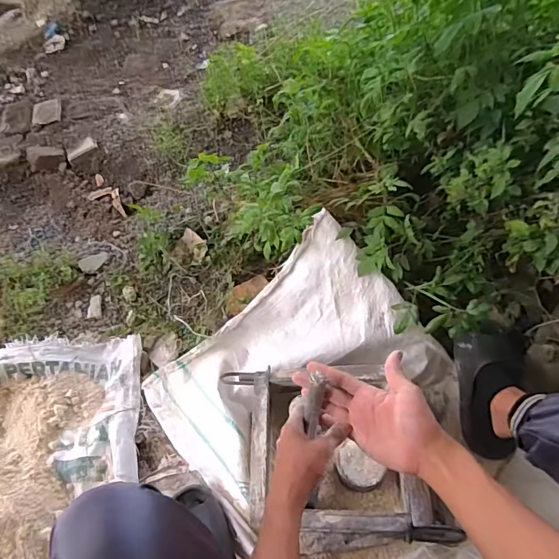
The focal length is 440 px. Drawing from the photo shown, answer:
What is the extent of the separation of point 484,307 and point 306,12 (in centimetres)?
147.3

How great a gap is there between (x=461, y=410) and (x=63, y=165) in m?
1.301

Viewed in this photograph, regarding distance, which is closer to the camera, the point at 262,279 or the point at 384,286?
the point at 384,286

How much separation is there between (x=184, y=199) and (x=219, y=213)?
0.450 ft

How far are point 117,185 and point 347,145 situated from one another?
26.98 inches

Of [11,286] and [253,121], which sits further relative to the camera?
[253,121]

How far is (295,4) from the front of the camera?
5.908ft

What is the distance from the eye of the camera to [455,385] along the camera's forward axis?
85.2 centimetres

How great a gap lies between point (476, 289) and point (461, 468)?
0.467 m

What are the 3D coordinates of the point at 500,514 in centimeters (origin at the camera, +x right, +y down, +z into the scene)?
(18.5, 19.9, 37.4)

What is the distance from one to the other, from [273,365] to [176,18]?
5.589 feet

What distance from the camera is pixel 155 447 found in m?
0.803

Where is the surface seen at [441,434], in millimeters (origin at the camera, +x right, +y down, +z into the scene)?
(159, 155, 440)

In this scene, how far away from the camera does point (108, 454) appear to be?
2.541 feet

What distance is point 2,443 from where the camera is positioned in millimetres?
787

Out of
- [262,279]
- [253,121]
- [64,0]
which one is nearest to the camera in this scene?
[262,279]

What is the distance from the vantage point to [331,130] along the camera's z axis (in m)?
0.995

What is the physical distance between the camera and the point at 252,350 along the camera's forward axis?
873mm

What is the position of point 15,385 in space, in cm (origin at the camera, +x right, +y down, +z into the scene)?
(-55.6, 22.3, 85.7)

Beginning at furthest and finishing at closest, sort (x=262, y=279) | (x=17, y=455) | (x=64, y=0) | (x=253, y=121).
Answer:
(x=64, y=0) → (x=253, y=121) → (x=262, y=279) → (x=17, y=455)

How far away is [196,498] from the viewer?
0.709m

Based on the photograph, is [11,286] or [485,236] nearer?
[485,236]

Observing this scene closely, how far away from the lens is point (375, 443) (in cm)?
48.0
